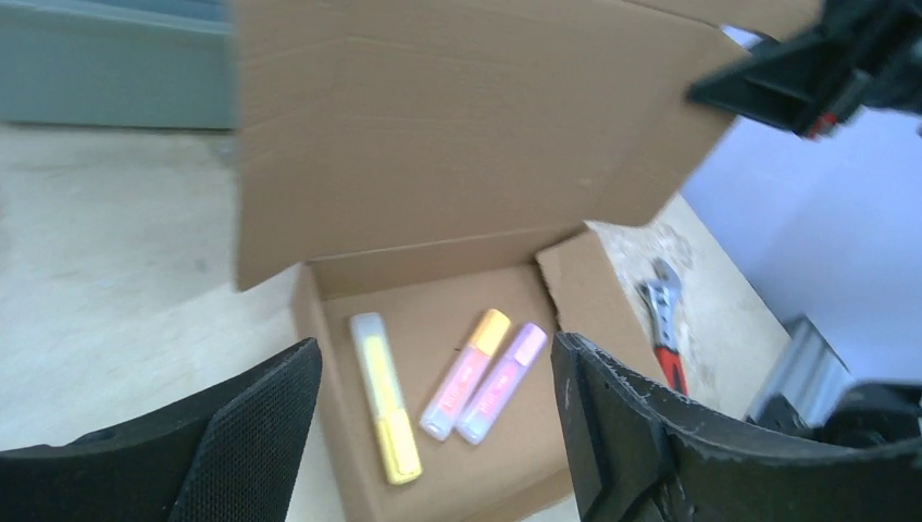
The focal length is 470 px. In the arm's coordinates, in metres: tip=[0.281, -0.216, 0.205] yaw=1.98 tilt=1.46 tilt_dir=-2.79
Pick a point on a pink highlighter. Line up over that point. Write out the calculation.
Pink highlighter: pixel (497, 388)
Spot straight below the gripper: (314, 460)
Gap right in the image ≈ 0.124 m
Gap up in the image ≈ 0.062 m
Image right, in the arm's axes = (cos(yaw), sin(yaw)) = (cos(1.98), sin(1.98)) = (-0.398, 0.917)
Image up, in the arm's axes = (-sin(yaw), cos(yaw)) = (-0.917, -0.398)
Move = gap right * image right + gap up * image up = 0.124 * (-0.398, 0.917) + 0.062 * (-0.917, -0.398) = (-0.106, 0.089) m
New position = tip + move = (0.281, -0.216) + (-0.106, 0.089) = (0.175, -0.127) m
Distance to move = sqrt((-0.106)^2 + 0.089^2) = 0.138 m
Lined up before the move (within 0.02 m)? 0.138 >= 0.02, so no
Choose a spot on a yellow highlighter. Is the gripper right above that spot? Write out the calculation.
Yellow highlighter: pixel (373, 348)
Spot straight below the gripper: (314, 460)
Gap right in the image ≈ 0.024 m
Gap up in the image ≈ 0.075 m
Image right, in the arm's axes = (cos(yaw), sin(yaw)) = (cos(1.98), sin(1.98)) = (-0.398, 0.917)
Image up, in the arm's axes = (-sin(yaw), cos(yaw)) = (-0.917, -0.398)
Move = gap right * image right + gap up * image up = 0.024 * (-0.398, 0.917) + 0.075 * (-0.917, -0.398) = (-0.078, -0.008) m
New position = tip + move = (0.281, -0.216) + (-0.078, -0.008) = (0.203, -0.224) m
Distance to move = sqrt((-0.078)^2 + (-0.008)^2) = 0.078 m
Lined up (within 0.02 m)? 0.078 >= 0.02, so no
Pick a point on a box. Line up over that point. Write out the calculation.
Box: pixel (465, 124)
Spot straight below the gripper: (314, 460)
Gap right in the image ≈ 0.022 m
Gap up in the image ≈ 0.151 m
Image right, in the arm's axes = (cos(yaw), sin(yaw)) = (cos(1.98), sin(1.98)) = (-0.398, 0.917)
Image up, in the arm's axes = (-sin(yaw), cos(yaw)) = (-0.917, -0.398)
Move = gap right * image right + gap up * image up = 0.022 * (-0.398, 0.917) + 0.151 * (-0.917, -0.398) = (-0.147, -0.040) m
New position = tip + move = (0.281, -0.216) + (-0.147, -0.040) = (0.134, -0.256) m
Distance to move = sqrt((-0.147)^2 + (-0.040)^2) = 0.152 m
Lined up before the move (within 0.02 m)? 0.152 >= 0.02, so no
